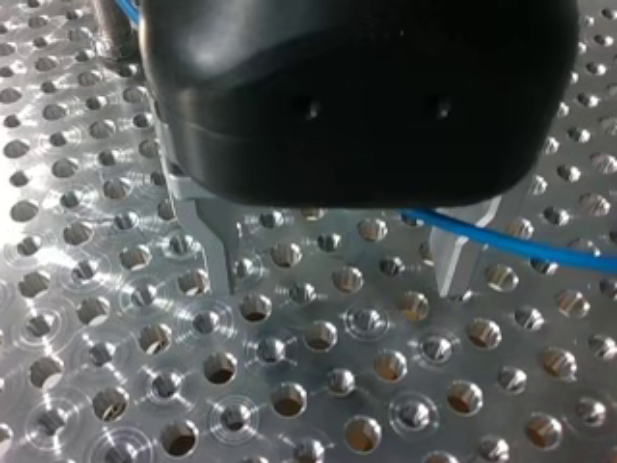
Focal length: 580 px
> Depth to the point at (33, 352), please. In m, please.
0.15 m.
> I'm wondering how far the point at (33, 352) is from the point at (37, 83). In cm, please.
11 cm or so.
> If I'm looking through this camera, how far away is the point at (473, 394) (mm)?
About 152 mm.
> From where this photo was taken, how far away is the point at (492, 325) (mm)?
It's 163 mm away.
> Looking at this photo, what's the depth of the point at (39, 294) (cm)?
I'd say 17 cm.
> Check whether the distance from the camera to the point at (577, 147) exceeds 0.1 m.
yes
